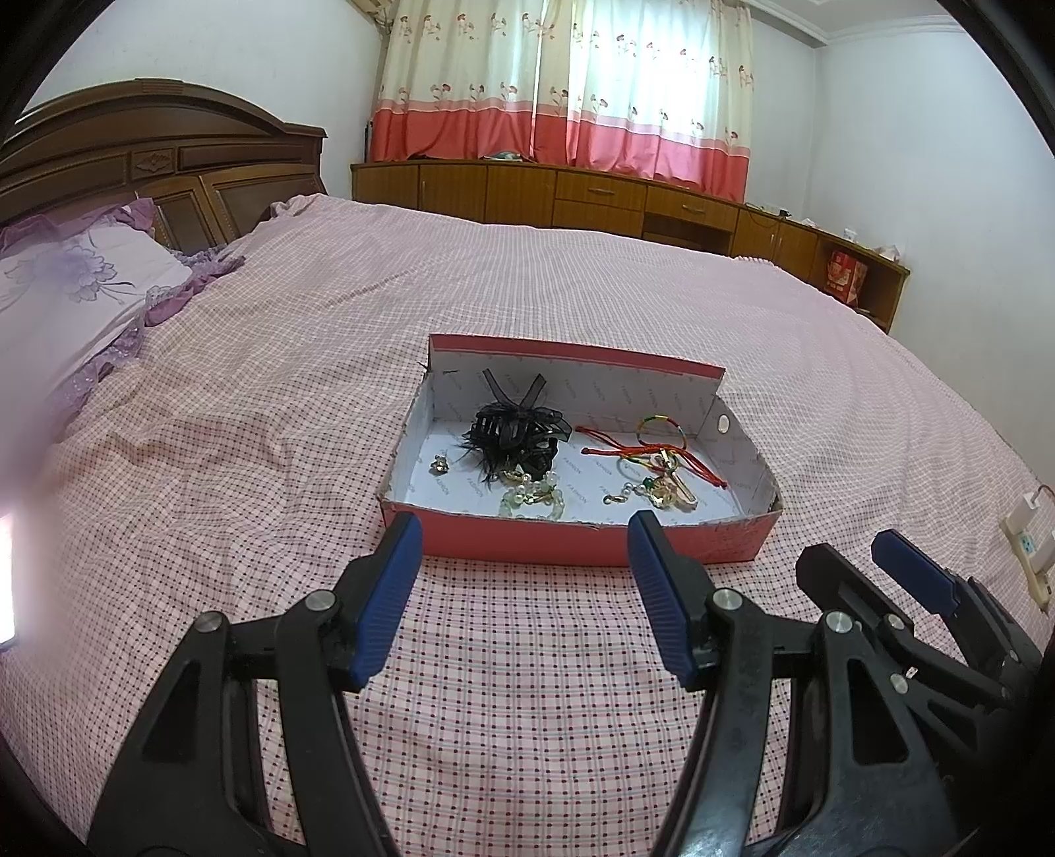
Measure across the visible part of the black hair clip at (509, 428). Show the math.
Real size ≈ 6.7 cm
Opposite edges: (474, 418), (557, 444)
Apparent size = √((557 - 474)² + (444 - 418)²) = 87 px
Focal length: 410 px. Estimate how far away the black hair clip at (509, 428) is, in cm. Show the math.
Depth = focal length × real size / apparent size = 410 × 6.7 / 87 = 31.6 cm
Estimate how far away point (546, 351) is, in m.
0.332
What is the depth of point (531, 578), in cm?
23.4
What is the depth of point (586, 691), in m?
0.171
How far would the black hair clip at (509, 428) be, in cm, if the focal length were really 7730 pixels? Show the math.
Depth = focal length × real size / apparent size = 7730 × 6.7 / 87 = 595.3 cm
